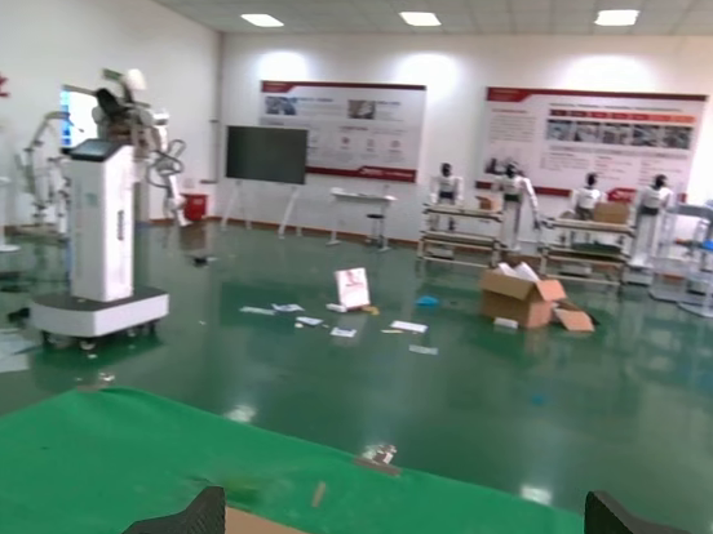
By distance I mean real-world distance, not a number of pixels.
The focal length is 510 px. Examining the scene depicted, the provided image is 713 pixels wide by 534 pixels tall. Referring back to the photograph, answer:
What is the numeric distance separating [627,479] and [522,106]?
628.9 centimetres

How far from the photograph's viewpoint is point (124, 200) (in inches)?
118.77

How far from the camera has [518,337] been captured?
4.004m

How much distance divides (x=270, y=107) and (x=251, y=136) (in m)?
0.805

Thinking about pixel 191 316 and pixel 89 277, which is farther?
pixel 191 316

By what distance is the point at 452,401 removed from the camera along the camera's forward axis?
8.940 ft

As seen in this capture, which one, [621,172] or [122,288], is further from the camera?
[621,172]

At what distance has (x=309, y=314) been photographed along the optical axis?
4.102m

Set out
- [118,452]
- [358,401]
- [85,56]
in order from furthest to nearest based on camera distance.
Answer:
[85,56] → [358,401] → [118,452]

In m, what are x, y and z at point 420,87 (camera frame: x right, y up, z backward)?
(0.967, 2.711, -7.680)

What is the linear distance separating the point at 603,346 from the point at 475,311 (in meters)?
1.150

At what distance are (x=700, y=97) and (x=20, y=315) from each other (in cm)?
802.3

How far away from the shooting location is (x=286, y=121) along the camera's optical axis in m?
8.383

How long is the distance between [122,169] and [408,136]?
5.482 m

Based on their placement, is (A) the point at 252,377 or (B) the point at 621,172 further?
(B) the point at 621,172

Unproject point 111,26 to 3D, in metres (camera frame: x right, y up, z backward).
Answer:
(-3.392, 3.342, -7.208)

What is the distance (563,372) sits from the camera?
130.99 inches

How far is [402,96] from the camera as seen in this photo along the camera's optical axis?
305.44 inches

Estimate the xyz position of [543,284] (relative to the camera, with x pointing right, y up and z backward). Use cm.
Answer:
(150.7, -14.1, -402.9)

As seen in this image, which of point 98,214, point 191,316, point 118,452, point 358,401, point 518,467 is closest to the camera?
point 118,452

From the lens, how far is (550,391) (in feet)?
9.815

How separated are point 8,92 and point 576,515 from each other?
7448 mm

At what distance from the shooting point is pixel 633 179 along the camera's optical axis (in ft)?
22.854
